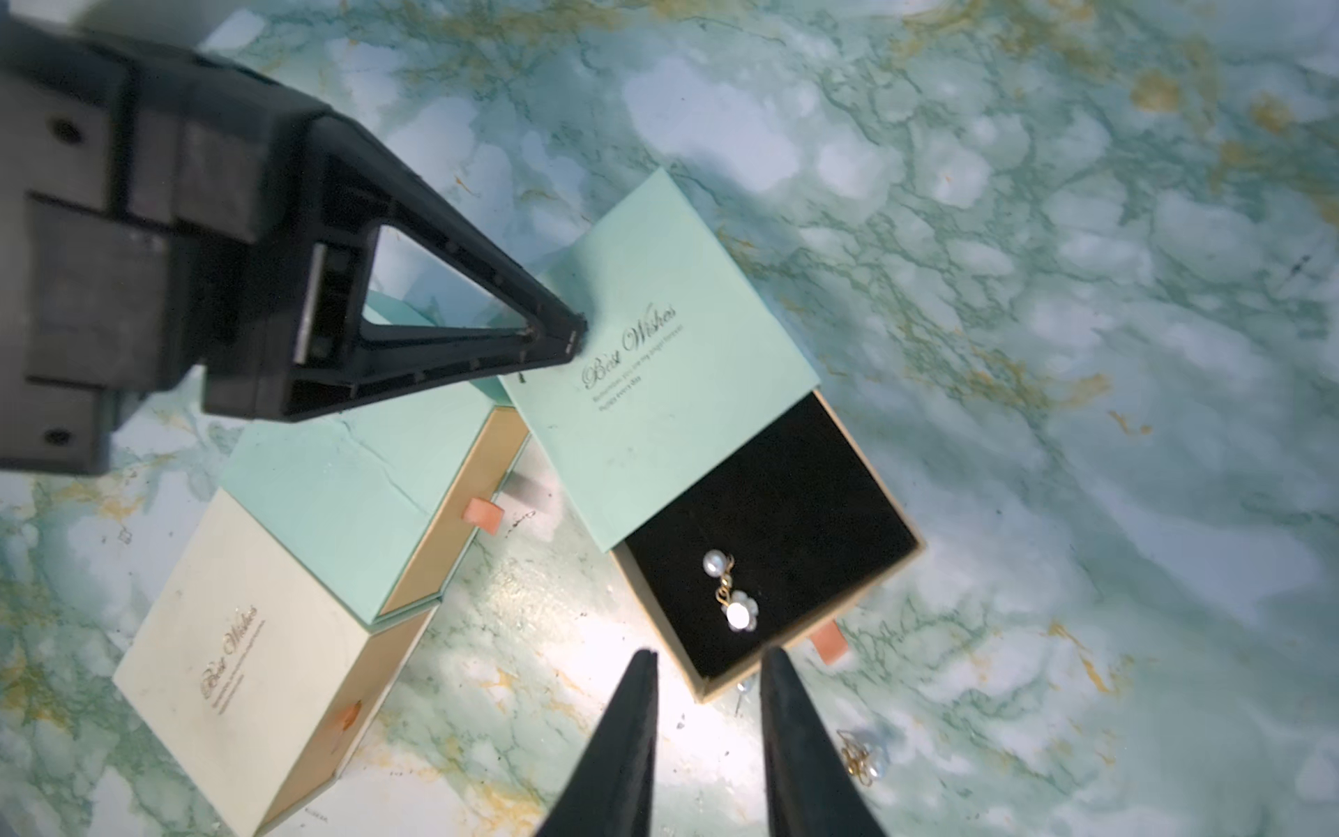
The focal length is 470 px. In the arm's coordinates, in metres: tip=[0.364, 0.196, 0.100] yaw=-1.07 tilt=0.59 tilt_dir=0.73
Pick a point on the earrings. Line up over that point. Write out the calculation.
Earrings: at (731, 593)
Where the gripper would land: (726, 594)
Error right in the image ≈ 0.001 m
Error up in the image ≈ 0.000 m
Image right, in the arm's axes = (cos(yaw), sin(yaw)) = (cos(-1.07), sin(-1.07)) = (0.480, -0.877)
Image up, in the arm's axes = (-sin(yaw), cos(yaw)) = (0.877, 0.480)
Move = error right × image right + error up × image up = 0.001 × (0.480, -0.877) + 0.000 × (0.877, 0.480) = (0.000, -0.001) m
Goal = tip + move = (0.364, 0.196) + (0.000, -0.001) = (0.364, 0.195) m
Distance to move = √(0.000² + (-0.001)²) = 0.001 m
Lined up before the move (within 0.02 m)? 0.001 < 0.02, so yes
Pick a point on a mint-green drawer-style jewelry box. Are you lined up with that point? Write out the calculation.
Mint-green drawer-style jewelry box: at (667, 349)
Where the gripper would land: (726, 594)
Error right in the image ≈ -0.020 m
Error up in the image ≈ 0.077 m
Image right, in the arm's axes = (cos(yaw), sin(yaw)) = (cos(-1.07), sin(-1.07)) = (0.480, -0.877)
Image up, in the arm's axes = (-sin(yaw), cos(yaw)) = (0.877, 0.480)
Move = error right × image right + error up × image up = -0.020 × (0.480, -0.877) + 0.077 × (0.877, 0.480) = (0.058, 0.054) m
Goal = tip + move = (0.364, 0.196) + (0.058, 0.054) = (0.422, 0.250) m
Distance to move = √(0.058² + 0.054²) = 0.079 m
Lined up (within 0.02 m)? 0.079 ≥ 0.02, so no
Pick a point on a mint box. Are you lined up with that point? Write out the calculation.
Mint box: at (349, 501)
Where the gripper would land: (726, 594)
Error right in the image ≈ -0.145 m
Error up in the image ≈ 0.027 m
Image right, in the arm's axes = (cos(yaw), sin(yaw)) = (cos(-1.07), sin(-1.07)) = (0.480, -0.877)
Image up, in the arm's axes = (-sin(yaw), cos(yaw)) = (0.877, 0.480)
Move = error right × image right + error up × image up = -0.145 × (0.480, -0.877) + 0.027 × (0.877, 0.480) = (-0.046, 0.140) m
Goal = tip + move = (0.364, 0.196) + (-0.046, 0.140) = (0.318, 0.336) m
Distance to move = √((-0.046)² + 0.140²) = 0.147 m
Lined up (within 0.02 m)? 0.147 ≥ 0.02, so no
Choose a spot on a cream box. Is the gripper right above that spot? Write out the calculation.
Cream box: at (240, 653)
Where the gripper would land: (726, 594)
Error right in the image ≈ -0.190 m
Error up in the image ≈ -0.029 m
Image right, in the arm's axes = (cos(yaw), sin(yaw)) = (cos(-1.07), sin(-1.07)) = (0.480, -0.877)
Image up, in the arm's axes = (-sin(yaw), cos(yaw)) = (0.877, 0.480)
Move = error right × image right + error up × image up = -0.190 × (0.480, -0.877) + (-0.029) × (0.877, 0.480) = (-0.117, 0.153) m
Goal = tip + move = (0.364, 0.196) + (-0.117, 0.153) = (0.247, 0.349) m
Distance to move = √((-0.117)² + 0.153²) = 0.193 m
Lined up (within 0.02 m)? 0.193 ≥ 0.02, so no
